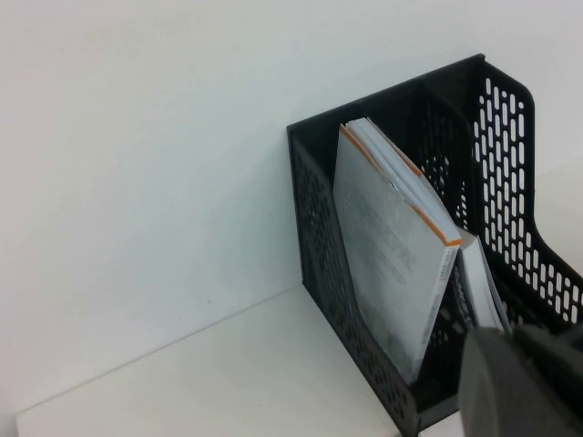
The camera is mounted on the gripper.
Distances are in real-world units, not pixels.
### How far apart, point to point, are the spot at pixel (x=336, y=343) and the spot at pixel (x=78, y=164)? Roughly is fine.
~38 cm.

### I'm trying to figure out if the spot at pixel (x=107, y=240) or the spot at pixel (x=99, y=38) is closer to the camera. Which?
The spot at pixel (x=99, y=38).

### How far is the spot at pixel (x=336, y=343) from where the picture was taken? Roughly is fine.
~71 cm.

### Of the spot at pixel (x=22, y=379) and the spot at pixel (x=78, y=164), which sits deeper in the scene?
The spot at pixel (x=22, y=379).

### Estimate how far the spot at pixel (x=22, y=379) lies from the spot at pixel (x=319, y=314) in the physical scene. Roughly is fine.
~37 cm.

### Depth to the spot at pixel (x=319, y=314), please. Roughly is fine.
~74 cm.

